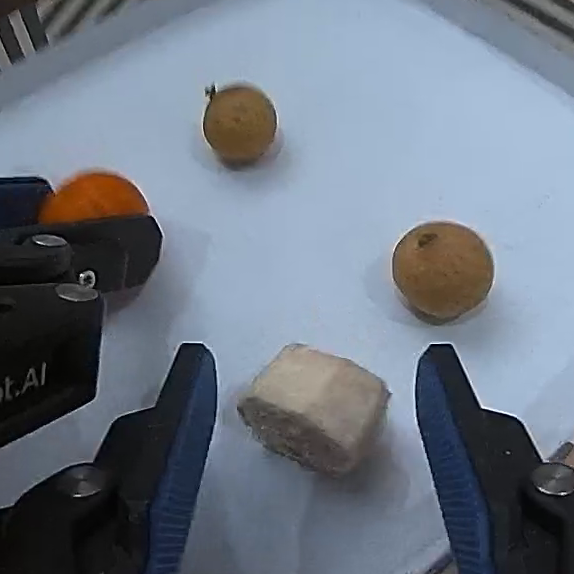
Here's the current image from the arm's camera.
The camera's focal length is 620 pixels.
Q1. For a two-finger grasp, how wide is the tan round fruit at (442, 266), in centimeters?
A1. 2.4 cm.

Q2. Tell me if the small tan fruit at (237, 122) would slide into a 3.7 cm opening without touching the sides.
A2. Yes.

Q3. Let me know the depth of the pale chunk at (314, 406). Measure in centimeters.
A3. 12.0 cm.

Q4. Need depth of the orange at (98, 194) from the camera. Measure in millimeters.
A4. 157 mm.

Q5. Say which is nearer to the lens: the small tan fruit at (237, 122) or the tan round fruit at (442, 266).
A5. The tan round fruit.

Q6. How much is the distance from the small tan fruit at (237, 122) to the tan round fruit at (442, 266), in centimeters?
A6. 7.8 cm.

